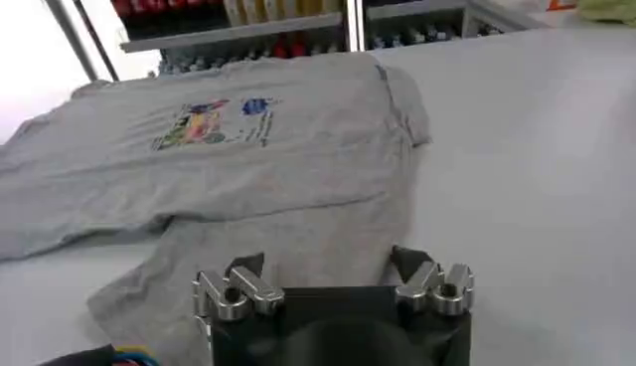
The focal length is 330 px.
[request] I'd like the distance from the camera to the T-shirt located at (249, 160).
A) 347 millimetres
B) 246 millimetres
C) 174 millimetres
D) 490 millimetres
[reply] A
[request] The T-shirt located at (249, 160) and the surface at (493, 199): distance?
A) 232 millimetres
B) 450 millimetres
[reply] A
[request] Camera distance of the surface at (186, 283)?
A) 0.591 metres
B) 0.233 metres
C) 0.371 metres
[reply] B
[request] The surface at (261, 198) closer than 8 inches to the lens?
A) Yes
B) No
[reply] B
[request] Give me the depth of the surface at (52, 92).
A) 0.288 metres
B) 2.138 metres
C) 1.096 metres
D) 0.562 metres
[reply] B
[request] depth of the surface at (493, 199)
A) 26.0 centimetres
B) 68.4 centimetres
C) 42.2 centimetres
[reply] A
